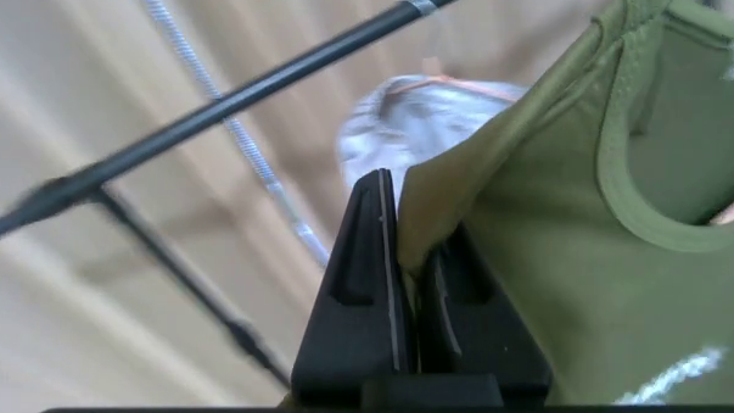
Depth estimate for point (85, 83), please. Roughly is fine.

About 59 cm.

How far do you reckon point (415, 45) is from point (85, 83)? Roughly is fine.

About 52 cm.

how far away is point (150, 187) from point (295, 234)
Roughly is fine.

About 28 cm.

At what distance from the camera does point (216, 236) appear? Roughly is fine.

About 79 cm.

